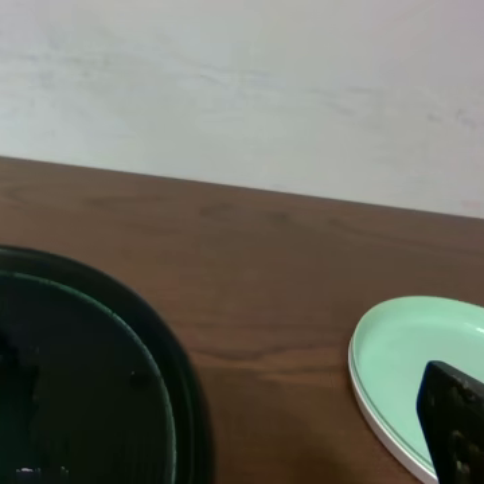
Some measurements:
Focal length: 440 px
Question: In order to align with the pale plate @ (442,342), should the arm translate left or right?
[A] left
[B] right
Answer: B

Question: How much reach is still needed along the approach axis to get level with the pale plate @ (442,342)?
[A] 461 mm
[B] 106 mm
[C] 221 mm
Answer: C

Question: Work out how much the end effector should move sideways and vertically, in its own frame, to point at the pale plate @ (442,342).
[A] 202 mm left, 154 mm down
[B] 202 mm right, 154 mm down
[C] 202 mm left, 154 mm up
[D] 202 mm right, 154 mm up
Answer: B

